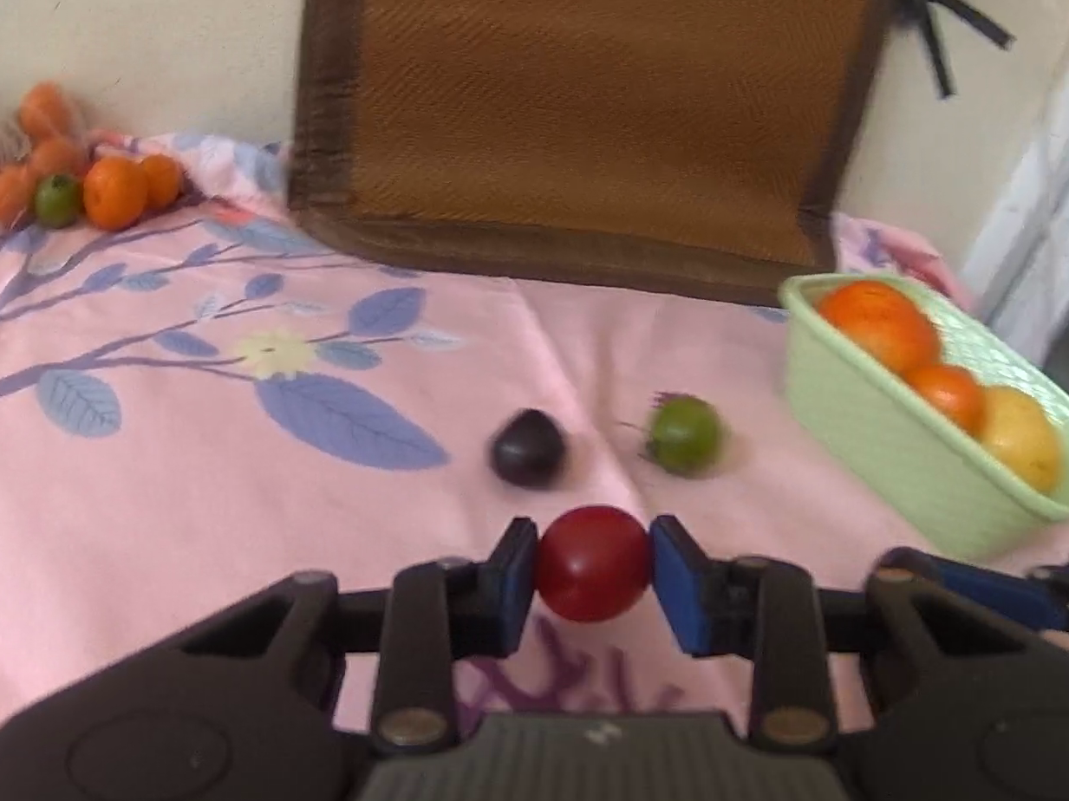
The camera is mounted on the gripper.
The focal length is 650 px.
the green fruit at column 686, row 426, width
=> around 2.7cm
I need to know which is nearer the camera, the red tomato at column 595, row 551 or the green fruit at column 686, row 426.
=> the red tomato
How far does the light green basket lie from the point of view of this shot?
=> around 26.0cm
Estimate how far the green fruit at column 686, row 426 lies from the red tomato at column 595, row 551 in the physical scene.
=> around 9.8cm
